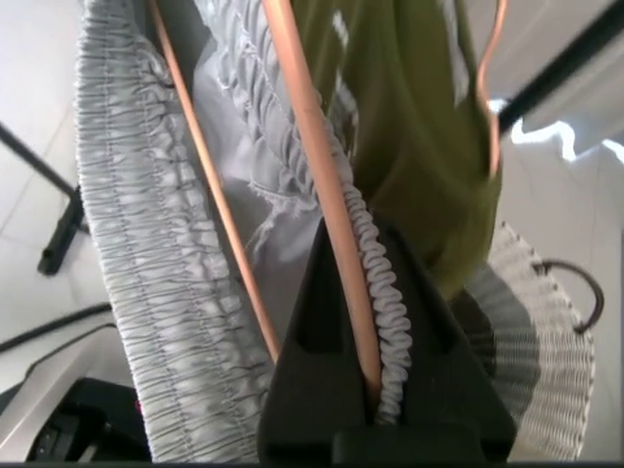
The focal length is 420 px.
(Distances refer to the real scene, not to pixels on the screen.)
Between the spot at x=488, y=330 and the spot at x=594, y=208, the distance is 74 cm.
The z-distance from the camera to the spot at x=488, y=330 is 104 cm.
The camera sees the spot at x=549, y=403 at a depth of 80 cm.
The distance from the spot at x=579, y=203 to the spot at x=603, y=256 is 20 cm.
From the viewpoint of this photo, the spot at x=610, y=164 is 146 cm away.
